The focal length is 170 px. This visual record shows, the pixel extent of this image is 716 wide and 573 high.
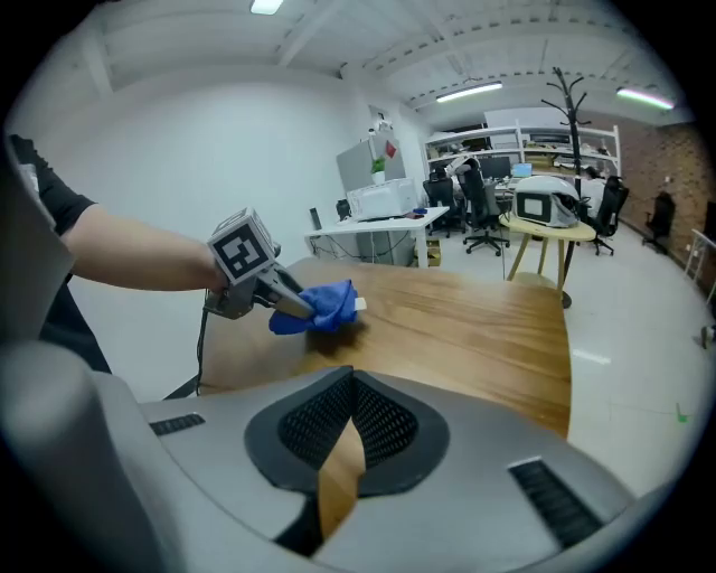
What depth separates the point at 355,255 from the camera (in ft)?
7.018

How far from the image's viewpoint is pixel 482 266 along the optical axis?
170.4cm

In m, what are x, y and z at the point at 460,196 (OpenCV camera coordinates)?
(1.859, -1.550, 2.522)

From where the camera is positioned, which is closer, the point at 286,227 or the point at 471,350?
the point at 471,350

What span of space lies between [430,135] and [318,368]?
5170 millimetres

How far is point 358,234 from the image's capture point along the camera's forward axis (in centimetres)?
200.2

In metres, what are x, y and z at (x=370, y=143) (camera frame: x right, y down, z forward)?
(0.149, -1.331, 1.336)

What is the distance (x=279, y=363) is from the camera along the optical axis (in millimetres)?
294

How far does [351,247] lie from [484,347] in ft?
6.416

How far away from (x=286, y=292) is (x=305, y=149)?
6.168 ft

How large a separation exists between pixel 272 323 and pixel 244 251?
0.465 ft

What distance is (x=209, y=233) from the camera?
1061 mm

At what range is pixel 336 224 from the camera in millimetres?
1653

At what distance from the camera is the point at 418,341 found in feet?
0.853

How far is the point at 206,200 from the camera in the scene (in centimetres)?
98.6

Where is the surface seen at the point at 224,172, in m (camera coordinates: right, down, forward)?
(-1.057, -0.899, 1.019)

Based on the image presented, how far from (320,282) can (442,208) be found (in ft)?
3.512

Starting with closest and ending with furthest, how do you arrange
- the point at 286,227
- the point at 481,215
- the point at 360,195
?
the point at 360,195 → the point at 286,227 → the point at 481,215

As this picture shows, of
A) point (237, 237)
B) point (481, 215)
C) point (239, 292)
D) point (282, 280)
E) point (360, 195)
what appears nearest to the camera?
point (237, 237)

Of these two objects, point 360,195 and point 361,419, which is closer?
point 361,419

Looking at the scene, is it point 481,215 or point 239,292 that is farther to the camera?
point 481,215

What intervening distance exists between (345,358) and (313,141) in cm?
207.3

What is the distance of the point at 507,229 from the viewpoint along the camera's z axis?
2330 mm
